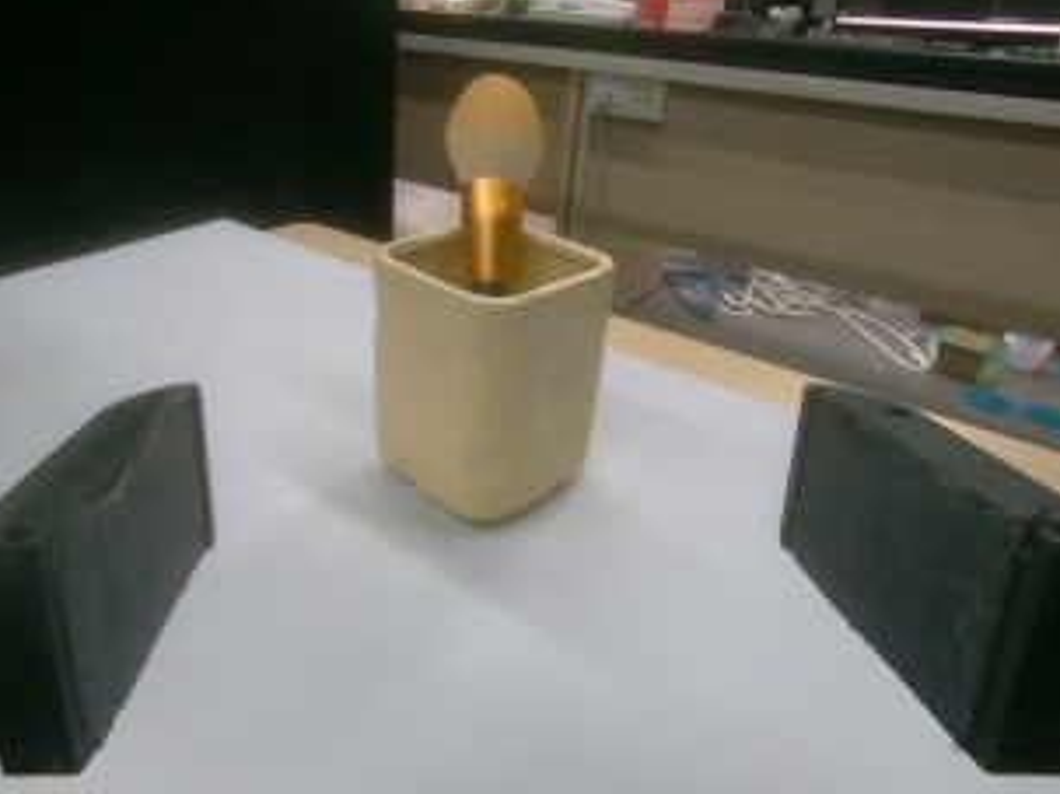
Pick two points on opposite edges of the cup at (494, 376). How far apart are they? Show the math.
True span ~ 9.6 cm
Edges: (376, 376), (596, 376)
Span in pixels = 596 - 376 = 220 px
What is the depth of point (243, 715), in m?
0.249
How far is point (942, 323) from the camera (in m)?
2.094
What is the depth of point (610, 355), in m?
0.488
